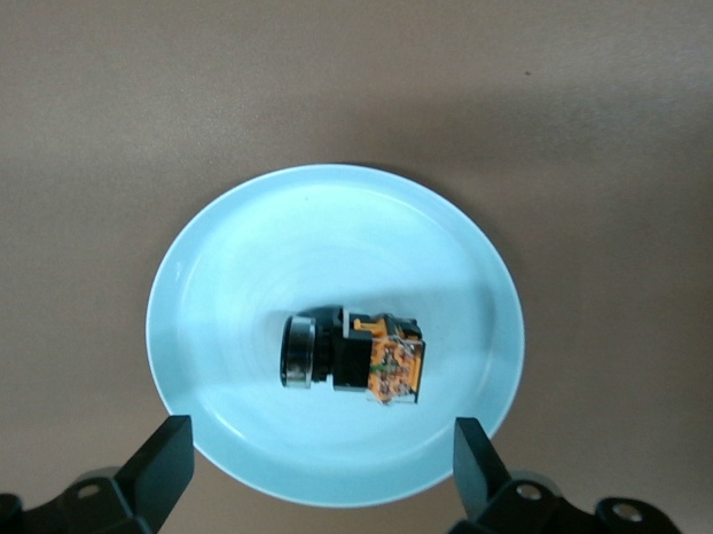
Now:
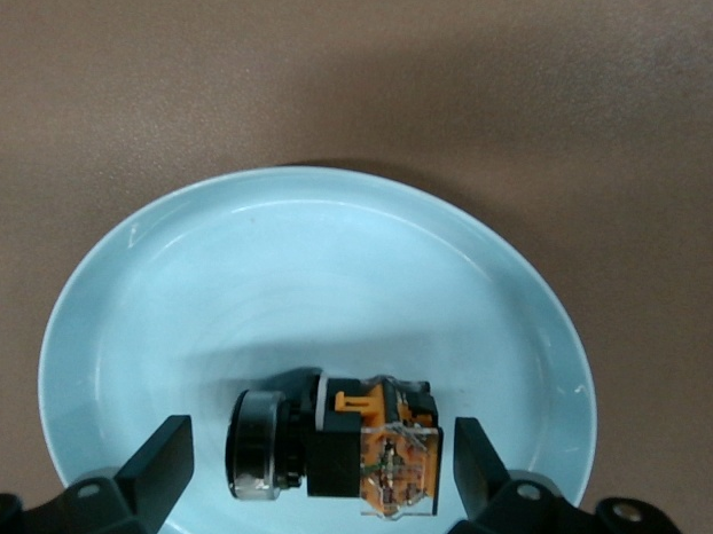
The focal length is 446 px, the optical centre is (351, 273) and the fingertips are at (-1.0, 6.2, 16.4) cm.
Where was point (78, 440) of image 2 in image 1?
[165, 349]
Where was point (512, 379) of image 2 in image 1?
[472, 322]
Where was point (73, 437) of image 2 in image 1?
[162, 346]
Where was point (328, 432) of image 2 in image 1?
[351, 339]
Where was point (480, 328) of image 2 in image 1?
[454, 284]
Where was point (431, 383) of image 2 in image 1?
[417, 320]
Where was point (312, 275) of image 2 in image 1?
[342, 239]
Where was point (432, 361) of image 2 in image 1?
[419, 305]
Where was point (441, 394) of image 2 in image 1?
[424, 328]
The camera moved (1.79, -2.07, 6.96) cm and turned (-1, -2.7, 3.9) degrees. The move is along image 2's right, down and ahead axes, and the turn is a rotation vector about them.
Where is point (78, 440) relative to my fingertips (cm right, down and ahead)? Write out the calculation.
Match in image 1: (165, 349)
Lens distortion: small
Corrected for the turn = (165, 349) rotated by (1, 2.7, -3.9) degrees = (195, 351)
Disparity in x = 195 − 78 = 117 px
Pixels from centre = 195 − 351 = -156 px
Depth = (focal length × move right − pixels from centre × move ahead) / disparity = (446 × 1.79 − (-156) × 6.96) / 117 = (798.34 − (-1085.76)) / 117 = 1884.1 / 117 = 16.1 cm
Right of the camera ≈ -9.9 cm
Down from the camera ≈ 6.2 cm
Offset = (right, down, depth) − fingertips = (-9.9, 6.2, 16.1) − (-1.0, 6.2, 16.4) = (-8.9, 0.0, -0.3) cm
Between the fingers? no
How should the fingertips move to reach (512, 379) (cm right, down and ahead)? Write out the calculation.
Match in image 1: (472, 322)
Lens distortion: small
Corrected for the turn = (472, 322) rotated by (1, 2.7, -3.9) degrees = (497, 306)
Disparity in y = 306 − 379 = -73 px
Pixels from centre = 306 − 273 = 33 px
Depth = (focal length × move down − pixels from centre × move ahead) / disparity = (446 × (-2.07) − 33 × 6.96) / (-73) = (-923.22 − 229.68) / (-73) = -1152.9 / (-73) = 15.8 cm
Right of the camera = (x − centre x) × depth / focal length = (512 − 351) × 15.8 / 446 = 5.7 cm
Down from the camera = (y − centre y) × depth / focal length = (379 − 273) × 15.8 / 446 = 3.8 cm
Offset = (right, down, depth) − fingertips = (5.7, 3.8, 15.8) − (-1.0, 6.2, 16.4) = (6.7, -2.4, -0.6) cm
Between the fingers? no
